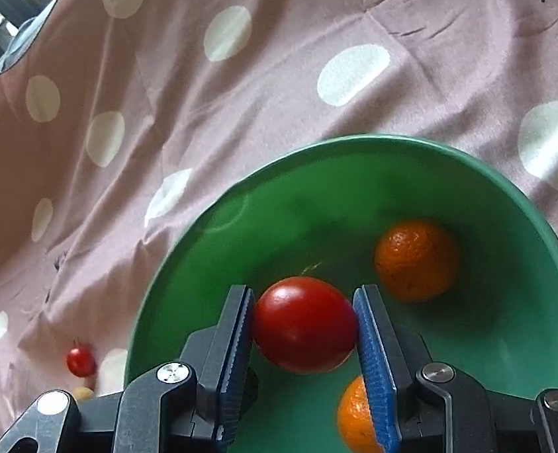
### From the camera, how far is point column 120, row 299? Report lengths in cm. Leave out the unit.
33.1

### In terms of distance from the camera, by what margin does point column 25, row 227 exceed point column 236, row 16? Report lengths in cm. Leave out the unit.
16.4

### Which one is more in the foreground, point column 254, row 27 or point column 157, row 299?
point column 157, row 299

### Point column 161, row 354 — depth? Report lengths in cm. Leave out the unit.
21.0

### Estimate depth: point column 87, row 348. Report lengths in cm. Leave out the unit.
34.8

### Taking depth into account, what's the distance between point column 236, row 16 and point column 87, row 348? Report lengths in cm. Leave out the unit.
37.8

